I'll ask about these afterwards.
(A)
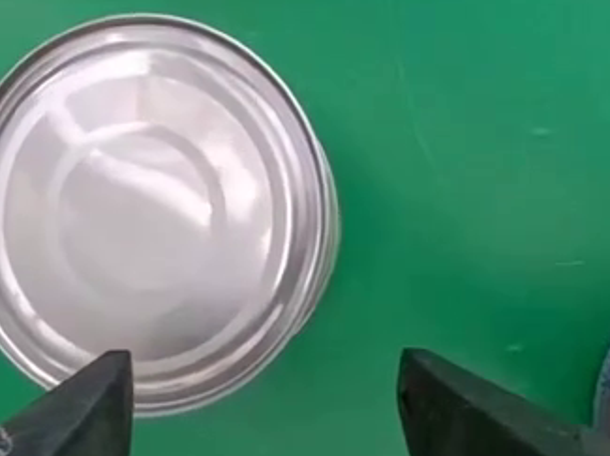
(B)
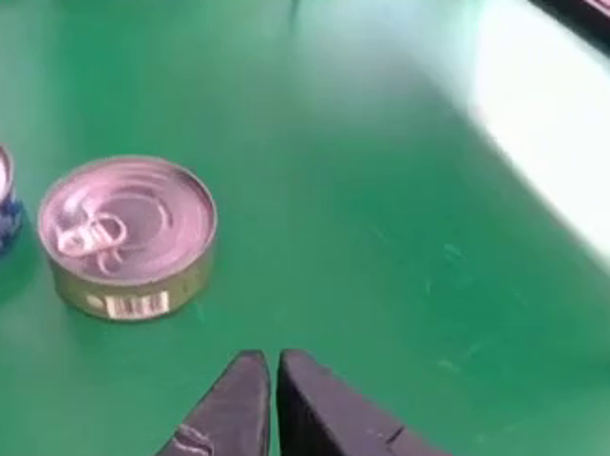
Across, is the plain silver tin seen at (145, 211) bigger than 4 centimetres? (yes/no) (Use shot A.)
Yes.
